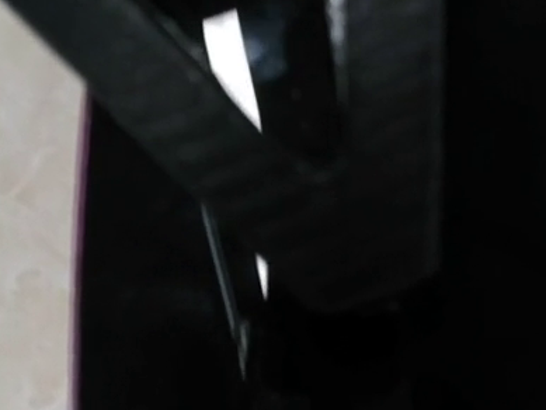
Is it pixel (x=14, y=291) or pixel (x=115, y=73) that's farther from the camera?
pixel (x=14, y=291)
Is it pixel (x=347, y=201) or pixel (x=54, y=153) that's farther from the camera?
pixel (x=54, y=153)
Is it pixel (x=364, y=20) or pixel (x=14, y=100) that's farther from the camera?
pixel (x=14, y=100)
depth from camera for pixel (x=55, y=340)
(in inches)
7 inches
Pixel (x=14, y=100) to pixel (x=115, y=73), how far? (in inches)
6 inches
